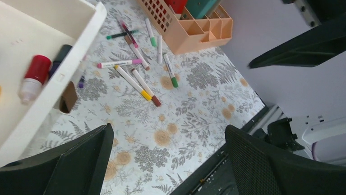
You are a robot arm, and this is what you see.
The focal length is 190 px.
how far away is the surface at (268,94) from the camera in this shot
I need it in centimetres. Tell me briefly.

Looks like 82.8 cm.

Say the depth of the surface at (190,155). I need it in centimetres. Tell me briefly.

Depth: 47.9 cm.

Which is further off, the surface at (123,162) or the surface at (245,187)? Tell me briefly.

The surface at (123,162), I'd say.

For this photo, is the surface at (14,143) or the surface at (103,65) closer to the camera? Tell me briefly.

The closer one is the surface at (14,143).

